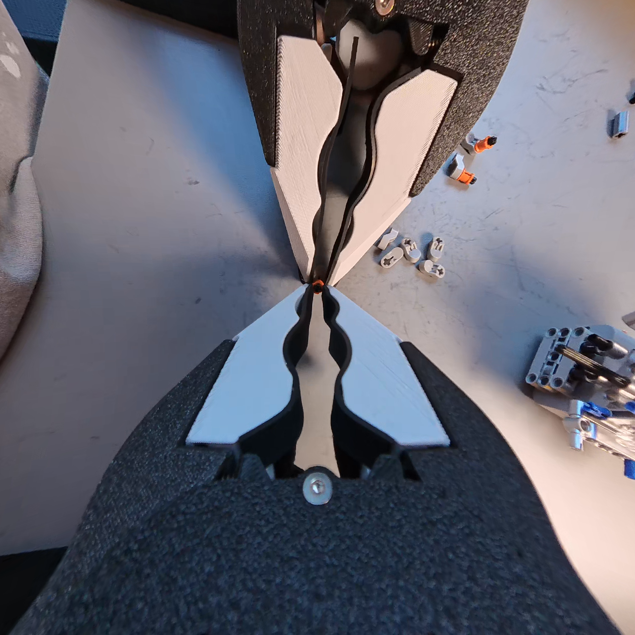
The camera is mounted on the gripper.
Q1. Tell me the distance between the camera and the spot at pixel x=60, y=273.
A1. 15.1 centimeters.

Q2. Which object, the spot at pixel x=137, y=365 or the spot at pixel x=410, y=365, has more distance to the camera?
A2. The spot at pixel x=137, y=365.

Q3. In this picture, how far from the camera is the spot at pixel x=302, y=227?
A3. 13.0 centimeters.

